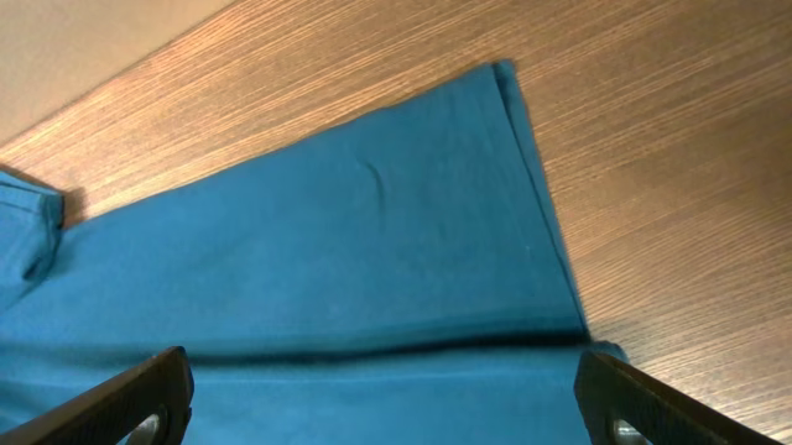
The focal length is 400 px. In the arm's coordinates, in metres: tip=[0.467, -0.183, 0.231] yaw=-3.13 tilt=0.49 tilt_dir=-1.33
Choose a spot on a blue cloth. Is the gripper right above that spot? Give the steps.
Blue cloth: pixel (361, 251)
Where the gripper would land: (427, 277)
Error right in the image ≈ -0.056 m
Error up in the image ≈ 0.021 m
Image right, in the arm's axes = (cos(yaw), sin(yaw)) = (cos(-3.13), sin(-3.13)) = (-1.000, -0.012)
Image up, in the arm's axes = (-sin(yaw), cos(yaw)) = (0.012, -1.000)
Move = error right · image right + error up · image up = -0.056 · (-1.000, -0.012) + 0.021 · (0.012, -1.000) = (0.056, -0.020) m
Target = tip + move = (0.467, -0.183) + (0.056, -0.020) = (0.523, -0.203) m
Length of the move = √(0.056² + (-0.020)²) = 0.059 m
Lined up (within 0.02 m)? 0.059 ≥ 0.02, so no
